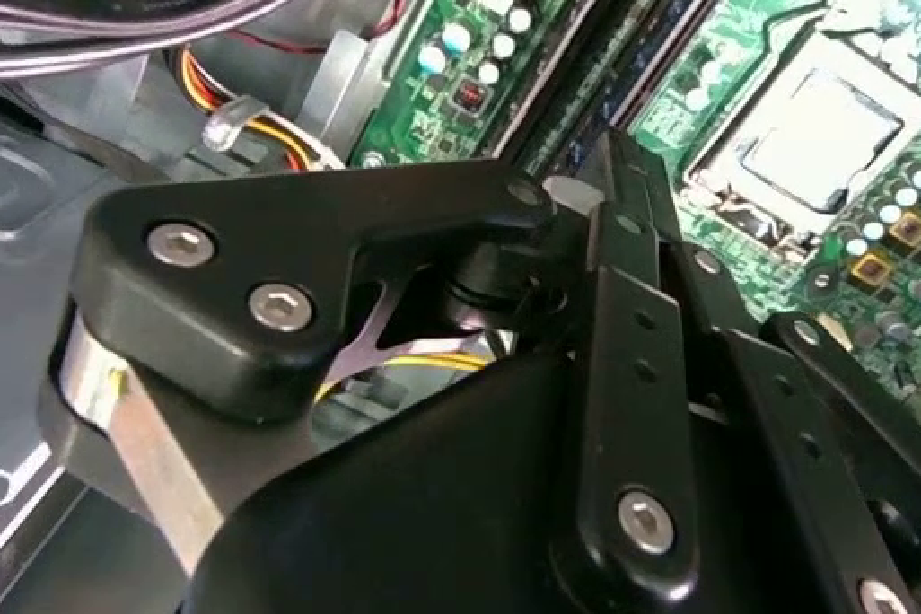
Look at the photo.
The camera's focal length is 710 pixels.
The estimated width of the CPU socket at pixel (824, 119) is 0.064m.
